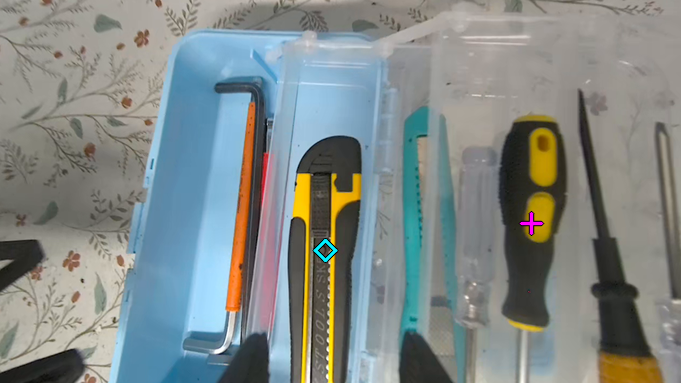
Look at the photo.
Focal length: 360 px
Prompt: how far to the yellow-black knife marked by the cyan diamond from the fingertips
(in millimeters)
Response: The separation between the fingertips and the yellow-black knife marked by the cyan diamond measures 105 mm.

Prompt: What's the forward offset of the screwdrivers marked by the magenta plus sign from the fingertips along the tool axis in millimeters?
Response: Along the tool axis, the screwdrivers marked by the magenta plus sign sits beyond the tool tip by 57 mm.

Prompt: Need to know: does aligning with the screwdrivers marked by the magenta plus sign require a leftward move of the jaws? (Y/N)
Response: N

